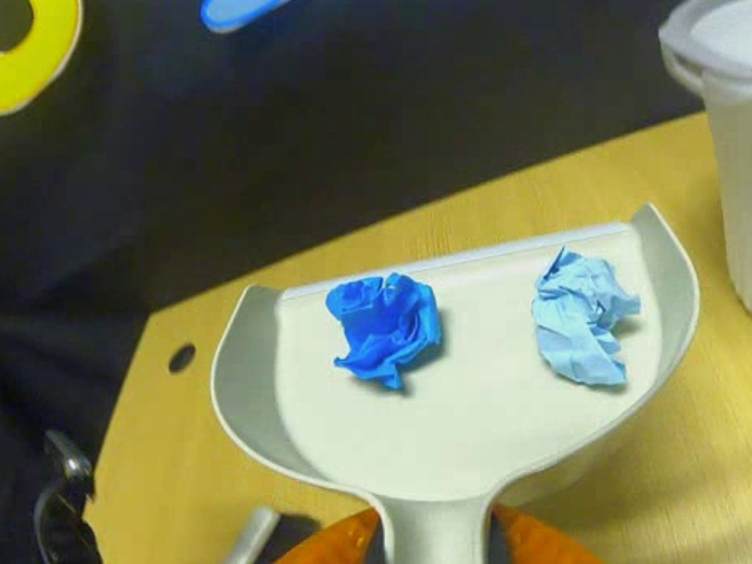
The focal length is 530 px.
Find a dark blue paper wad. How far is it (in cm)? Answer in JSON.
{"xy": [382, 323], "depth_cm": 20.4}
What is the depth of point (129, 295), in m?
0.688
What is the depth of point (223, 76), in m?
0.457
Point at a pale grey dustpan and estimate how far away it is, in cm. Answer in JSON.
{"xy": [462, 419], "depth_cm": 18.7}
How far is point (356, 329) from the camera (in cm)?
20.6
